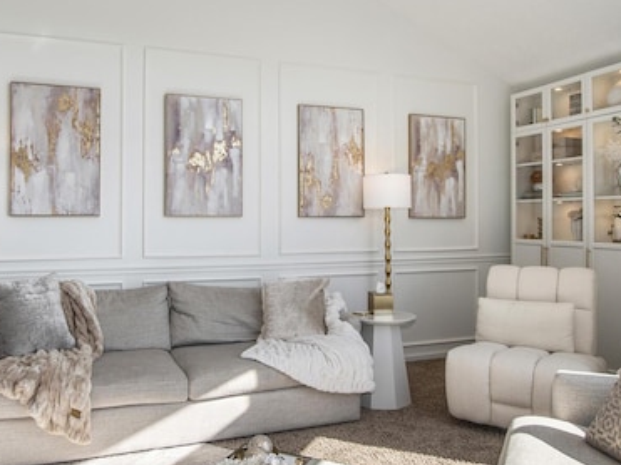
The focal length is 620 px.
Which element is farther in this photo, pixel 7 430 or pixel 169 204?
pixel 169 204

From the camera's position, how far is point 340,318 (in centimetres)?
403

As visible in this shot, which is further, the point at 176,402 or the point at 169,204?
the point at 169,204

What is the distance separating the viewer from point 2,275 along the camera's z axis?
389 cm

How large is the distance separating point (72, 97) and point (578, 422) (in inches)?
135

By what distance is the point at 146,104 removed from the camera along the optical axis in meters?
4.23

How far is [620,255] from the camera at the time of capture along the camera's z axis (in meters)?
4.45

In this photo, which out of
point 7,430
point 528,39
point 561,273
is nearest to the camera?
point 7,430

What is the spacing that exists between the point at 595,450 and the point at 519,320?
163cm

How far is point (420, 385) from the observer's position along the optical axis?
4.47 m

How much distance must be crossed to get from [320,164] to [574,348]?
2.19m

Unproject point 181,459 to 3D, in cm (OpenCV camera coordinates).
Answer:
(-64, 112, 310)

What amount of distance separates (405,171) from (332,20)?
138cm

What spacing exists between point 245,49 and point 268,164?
89 centimetres

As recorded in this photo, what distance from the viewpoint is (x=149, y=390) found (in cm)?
313

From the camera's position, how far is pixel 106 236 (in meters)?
4.15

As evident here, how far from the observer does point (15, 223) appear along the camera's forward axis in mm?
3909

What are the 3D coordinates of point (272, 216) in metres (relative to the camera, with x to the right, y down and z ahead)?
(-0.30, -0.13, 4.69)

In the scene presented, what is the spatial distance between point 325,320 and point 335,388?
0.54 m

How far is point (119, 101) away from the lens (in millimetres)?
4153

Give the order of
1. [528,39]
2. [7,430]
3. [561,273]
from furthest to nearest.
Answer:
[528,39]
[561,273]
[7,430]

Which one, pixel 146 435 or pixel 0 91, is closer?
pixel 146 435

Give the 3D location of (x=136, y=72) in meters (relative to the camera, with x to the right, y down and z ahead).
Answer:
(-1.23, -1.12, 4.20)
